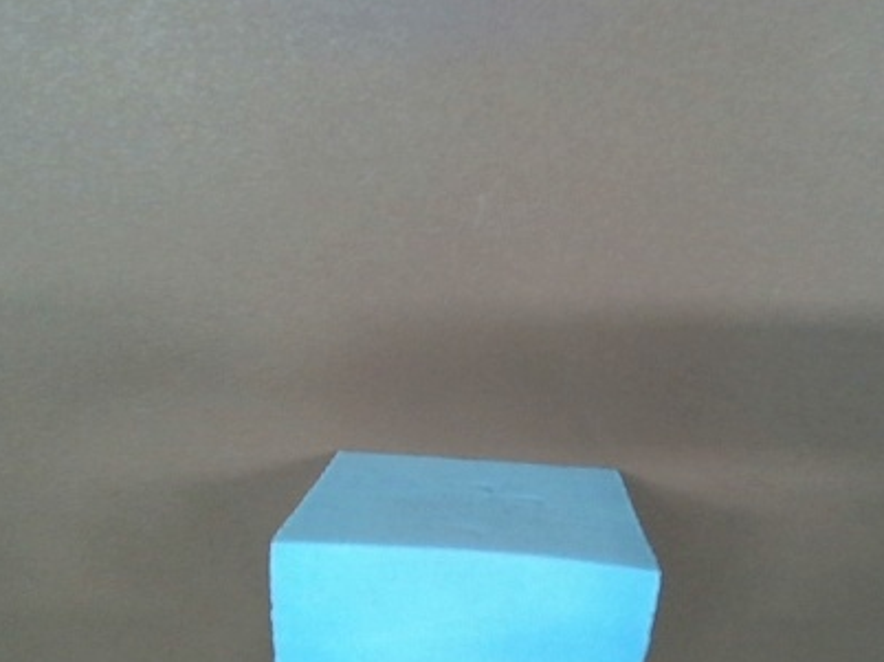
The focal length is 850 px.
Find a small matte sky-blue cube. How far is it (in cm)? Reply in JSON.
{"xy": [443, 588], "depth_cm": 13.1}
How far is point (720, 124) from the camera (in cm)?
17.2
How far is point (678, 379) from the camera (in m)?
0.184
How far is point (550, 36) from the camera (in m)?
0.168
